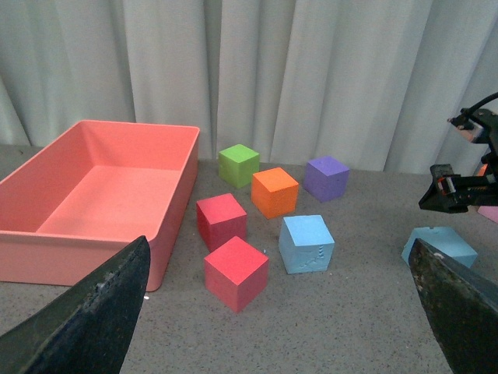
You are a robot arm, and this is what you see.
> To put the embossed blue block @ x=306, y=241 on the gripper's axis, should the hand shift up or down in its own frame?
down
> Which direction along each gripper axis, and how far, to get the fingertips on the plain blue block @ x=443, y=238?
right: 263 mm, down: 204 mm, forward: 260 mm
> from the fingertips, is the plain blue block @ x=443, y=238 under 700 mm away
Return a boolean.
true
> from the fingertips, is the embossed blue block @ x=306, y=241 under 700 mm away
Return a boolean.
true
